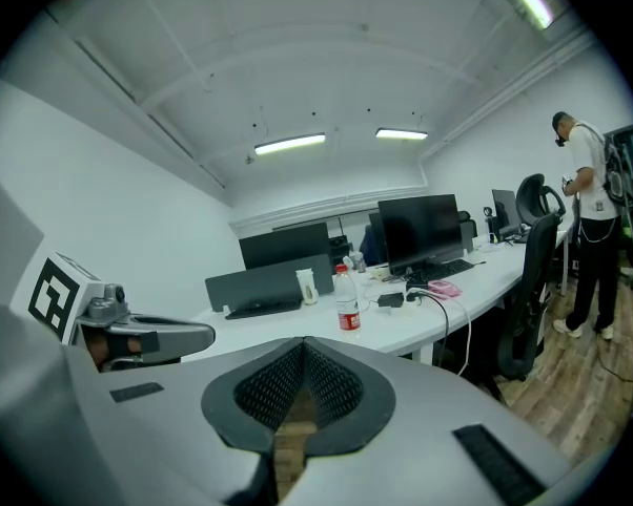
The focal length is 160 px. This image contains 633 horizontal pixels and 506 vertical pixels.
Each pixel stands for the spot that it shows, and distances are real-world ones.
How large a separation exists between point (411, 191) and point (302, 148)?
2748 mm

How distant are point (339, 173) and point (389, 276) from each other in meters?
3.193

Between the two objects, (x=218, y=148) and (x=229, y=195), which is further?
(x=229, y=195)

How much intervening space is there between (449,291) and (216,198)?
147.73 inches

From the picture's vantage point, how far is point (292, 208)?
131.69 inches

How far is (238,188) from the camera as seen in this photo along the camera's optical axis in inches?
134.45

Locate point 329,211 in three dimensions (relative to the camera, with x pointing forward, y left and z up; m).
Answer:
(3.512, -0.297, 0.932)

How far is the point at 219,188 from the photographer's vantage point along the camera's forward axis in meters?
3.119

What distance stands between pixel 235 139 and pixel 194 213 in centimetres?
157.8

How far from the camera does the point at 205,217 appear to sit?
2.396m

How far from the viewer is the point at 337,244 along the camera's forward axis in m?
3.283

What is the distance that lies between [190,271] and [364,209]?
359.3 cm

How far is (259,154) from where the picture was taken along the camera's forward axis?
2.944 meters

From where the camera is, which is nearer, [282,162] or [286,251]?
[286,251]

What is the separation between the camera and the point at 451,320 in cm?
38.9

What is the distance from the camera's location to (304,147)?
306.4 cm

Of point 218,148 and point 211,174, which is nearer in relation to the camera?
point 218,148

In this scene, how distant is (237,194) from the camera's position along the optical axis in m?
3.416

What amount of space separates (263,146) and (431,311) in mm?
2912

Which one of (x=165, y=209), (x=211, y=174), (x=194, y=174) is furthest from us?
(x=211, y=174)

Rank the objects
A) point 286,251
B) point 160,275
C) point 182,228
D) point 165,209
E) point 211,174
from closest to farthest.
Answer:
point 286,251, point 160,275, point 165,209, point 182,228, point 211,174

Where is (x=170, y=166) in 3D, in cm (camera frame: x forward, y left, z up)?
(166.1, 212.6, 130.8)

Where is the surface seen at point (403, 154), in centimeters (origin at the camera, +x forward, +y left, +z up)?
(353.4, -227.5, 256.4)
